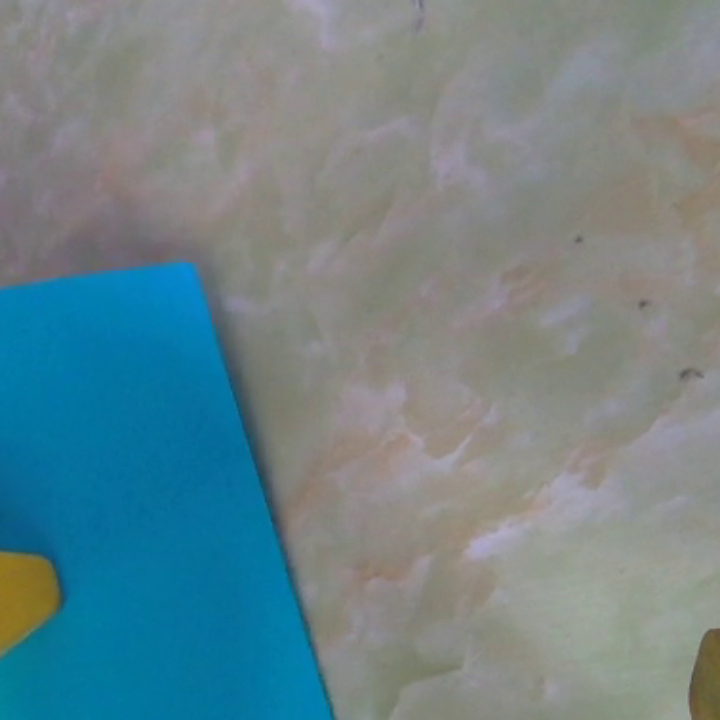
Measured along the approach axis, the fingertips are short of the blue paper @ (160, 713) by 8.1 centimetres.
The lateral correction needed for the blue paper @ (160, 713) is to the left.
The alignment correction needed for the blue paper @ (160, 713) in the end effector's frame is 4.3 centimetres left and 9.9 centimetres down.
